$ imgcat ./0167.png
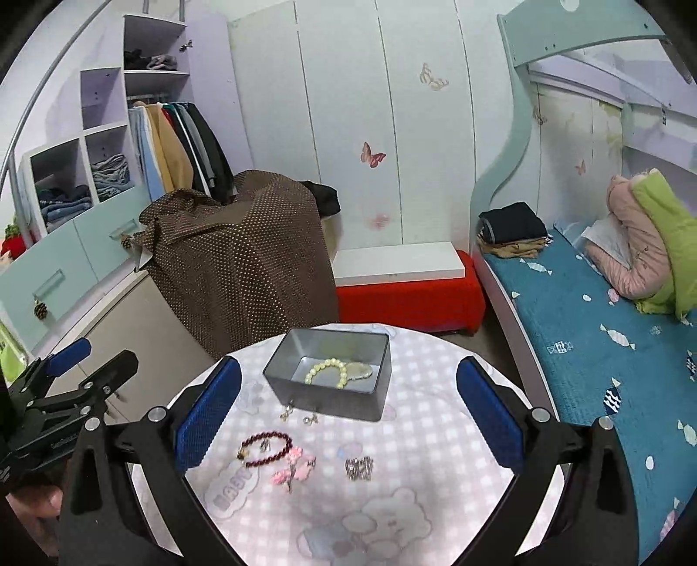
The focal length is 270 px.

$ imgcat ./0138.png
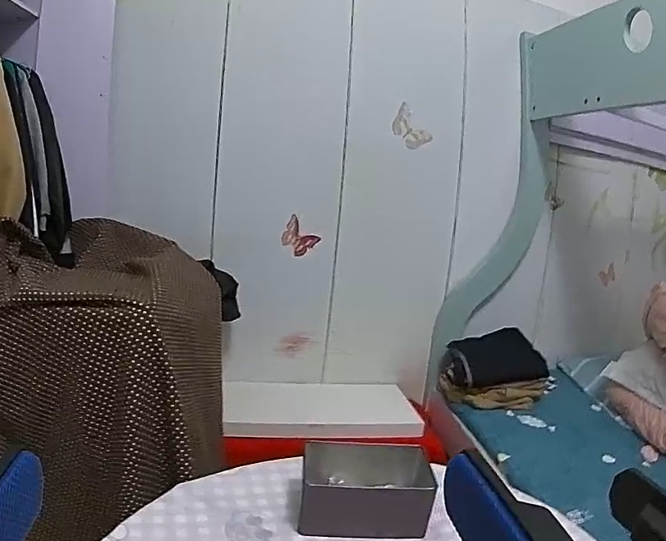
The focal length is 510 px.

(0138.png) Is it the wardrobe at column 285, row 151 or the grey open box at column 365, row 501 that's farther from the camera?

the wardrobe

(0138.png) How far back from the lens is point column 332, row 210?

1599 millimeters

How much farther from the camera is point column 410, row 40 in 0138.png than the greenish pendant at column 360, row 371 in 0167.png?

1179 millimeters

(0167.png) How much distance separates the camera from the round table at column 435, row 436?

265 millimeters

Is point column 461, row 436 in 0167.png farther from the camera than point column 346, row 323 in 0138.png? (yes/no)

no

